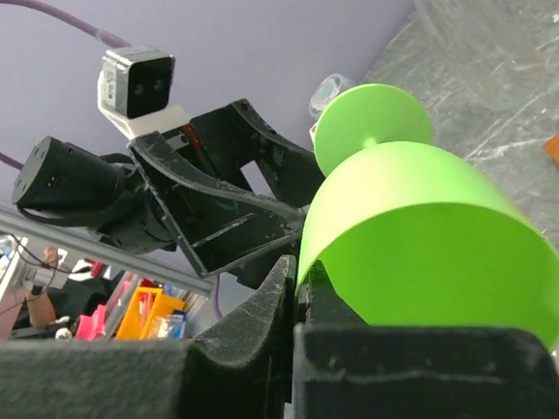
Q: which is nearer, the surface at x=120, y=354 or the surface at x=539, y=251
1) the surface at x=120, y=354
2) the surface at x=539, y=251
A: 1)
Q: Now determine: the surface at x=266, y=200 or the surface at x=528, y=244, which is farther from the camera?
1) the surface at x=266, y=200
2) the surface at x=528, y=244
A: 1)
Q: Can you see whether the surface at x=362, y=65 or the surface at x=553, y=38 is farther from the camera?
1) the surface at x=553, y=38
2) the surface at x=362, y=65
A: 2)
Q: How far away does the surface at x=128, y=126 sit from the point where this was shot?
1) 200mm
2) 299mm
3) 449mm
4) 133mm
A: 2)
